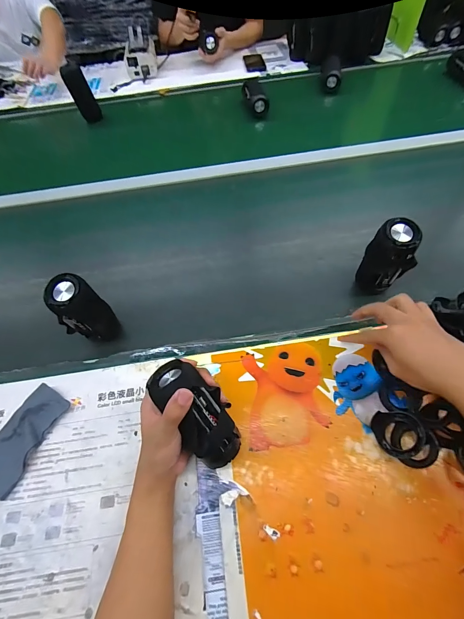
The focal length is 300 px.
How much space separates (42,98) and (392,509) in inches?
64.10

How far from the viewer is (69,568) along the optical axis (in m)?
0.381

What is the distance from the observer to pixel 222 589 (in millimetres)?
362

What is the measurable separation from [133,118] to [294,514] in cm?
139.6

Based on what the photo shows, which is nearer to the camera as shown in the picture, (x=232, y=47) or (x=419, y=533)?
(x=419, y=533)

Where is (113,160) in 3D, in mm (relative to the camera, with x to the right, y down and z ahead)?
(-482, -604, 1207)

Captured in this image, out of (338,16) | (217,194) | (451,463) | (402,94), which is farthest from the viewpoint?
(402,94)

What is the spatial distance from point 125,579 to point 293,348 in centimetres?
37.4

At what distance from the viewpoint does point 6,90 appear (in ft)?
3.856

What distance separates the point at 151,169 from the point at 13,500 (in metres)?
1.296

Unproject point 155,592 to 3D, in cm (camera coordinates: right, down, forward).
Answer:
(-8.5, 31.4, 33.0)

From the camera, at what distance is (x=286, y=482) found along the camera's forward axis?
41.2cm

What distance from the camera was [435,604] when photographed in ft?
1.080

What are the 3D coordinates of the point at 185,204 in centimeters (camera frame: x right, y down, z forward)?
(-11.6, -25.9, 73.3)

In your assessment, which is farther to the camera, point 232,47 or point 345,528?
point 232,47

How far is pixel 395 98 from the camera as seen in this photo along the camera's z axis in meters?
1.261

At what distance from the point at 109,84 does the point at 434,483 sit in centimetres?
158.8

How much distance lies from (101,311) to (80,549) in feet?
1.098

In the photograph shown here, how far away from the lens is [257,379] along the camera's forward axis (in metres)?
0.491

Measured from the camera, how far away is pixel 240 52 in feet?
4.349

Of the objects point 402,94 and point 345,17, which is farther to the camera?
point 402,94

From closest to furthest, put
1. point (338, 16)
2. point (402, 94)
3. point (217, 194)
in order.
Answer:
point (217, 194)
point (338, 16)
point (402, 94)

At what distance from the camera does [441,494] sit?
39.9cm
